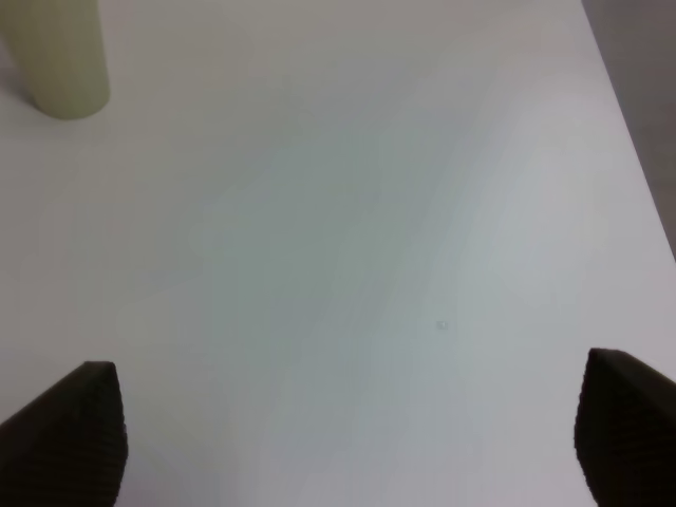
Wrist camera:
The point at <499, 138> lies at roughly 527 millimeters from the camera.
The camera is separated from the point at <628, 461> by 104 millimeters.
The distance from the camera to the point at <111, 144> exceeds that to the point at <317, 440> by 114 millimeters.
